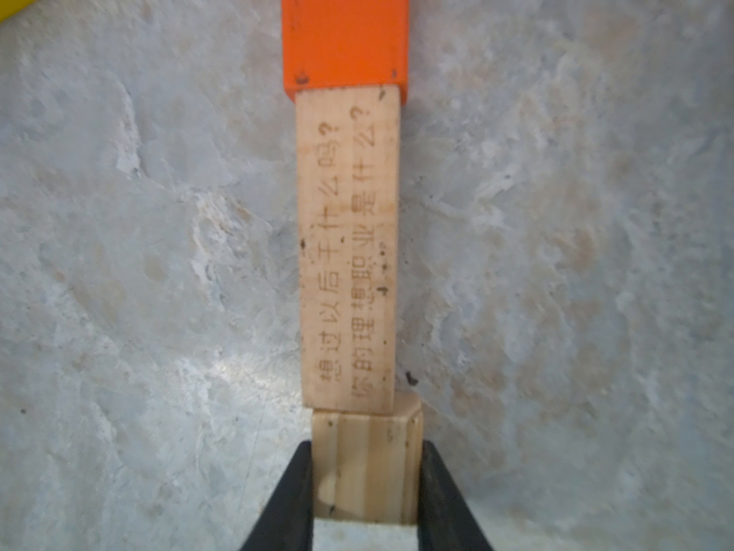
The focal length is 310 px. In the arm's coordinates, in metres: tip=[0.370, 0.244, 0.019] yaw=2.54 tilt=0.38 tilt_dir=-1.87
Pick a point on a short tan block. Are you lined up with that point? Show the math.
Short tan block: pixel (367, 466)
Where the gripper would land: (371, 459)
Error right in the image: about 0.000 m
Error up in the image: about 0.006 m, after correcting for the viewing angle (in raw pixels, the point is below the landing spot)
Image right, in the arm's axes = (cos(yaw), sin(yaw)) = (cos(2.54), sin(2.54)) = (-0.824, 0.566)
Image up, in the arm's axes = (-sin(yaw), cos(yaw)) = (-0.566, -0.824)
Move = error right * image right + error up * image up = 0.000 * (-0.824, 0.566) + 0.006 * (-0.566, -0.824) = (-0.003, -0.005) m
Target = tip + move = (0.370, 0.244) + (-0.003, -0.005) = (0.367, 0.239) m
Distance to move = sqrt((-0.003)^2 + (-0.005)^2) = 0.006 m
Lined up (within 0.02 m)? 0.006 < 0.02, so yes
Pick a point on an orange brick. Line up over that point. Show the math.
Orange brick: pixel (343, 44)
Where the gripper would land: (371, 459)
Error right in the image: about -0.005 m
Error up in the image: about 0.103 m
Image right, in the arm's axes = (cos(yaw), sin(yaw)) = (cos(2.54), sin(2.54)) = (-0.824, 0.566)
Image up, in the arm's axes = (-sin(yaw), cos(yaw)) = (-0.566, -0.824)
Move = error right * image right + error up * image up = -0.005 * (-0.824, 0.566) + 0.103 * (-0.566, -0.824) = (-0.054, -0.088) m
Target = tip + move = (0.370, 0.244) + (-0.054, -0.088) = (0.316, 0.156) m
Distance to move = sqrt((-0.054)^2 + (-0.088)^2) = 0.103 m
Lined up to begin with (within 0.02 m)? 0.103 >= 0.02, so no
